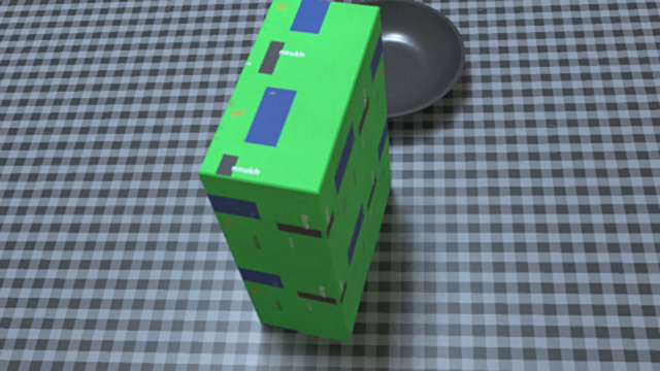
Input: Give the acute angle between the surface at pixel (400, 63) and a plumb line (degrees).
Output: 90
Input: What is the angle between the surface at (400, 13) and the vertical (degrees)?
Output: 43
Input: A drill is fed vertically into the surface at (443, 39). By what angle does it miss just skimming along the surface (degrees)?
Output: 44
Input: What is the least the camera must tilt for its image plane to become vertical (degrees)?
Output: 55
